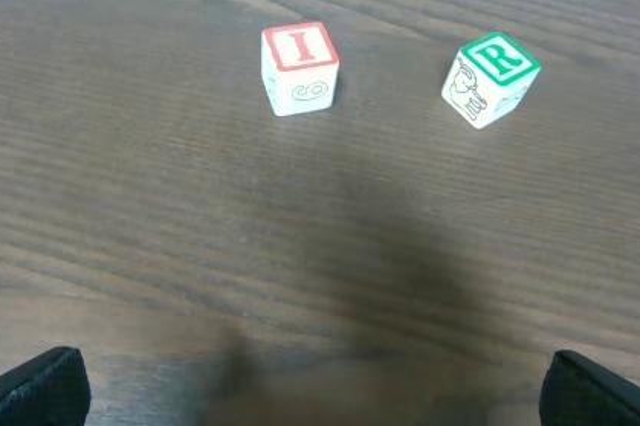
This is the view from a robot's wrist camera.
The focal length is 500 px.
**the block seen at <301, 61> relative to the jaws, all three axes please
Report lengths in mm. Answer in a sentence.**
Measured from the fingertips in the gripper frame, the block seen at <301, 61> lies 4 mm to the left, 30 mm up and 157 mm forward.

